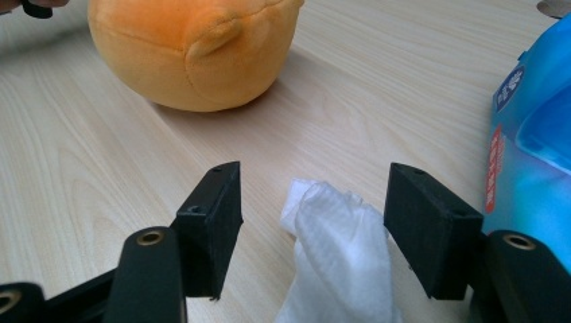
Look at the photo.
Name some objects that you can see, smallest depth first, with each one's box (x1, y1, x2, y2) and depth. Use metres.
black plastic object: [104, 227, 187, 323]; 0.063 m
black plastic object: [44, 269, 116, 323]; 0.075 m
black plastic object: [171, 162, 244, 299]; 0.086 m
black plastic object: [385, 163, 483, 300]; 0.090 m
blue plastic wipes package: [483, 15, 571, 273]; 0.119 m
white tissue: [275, 179, 401, 323]; 0.122 m
orange plush toy: [89, 0, 303, 112]; 0.168 m

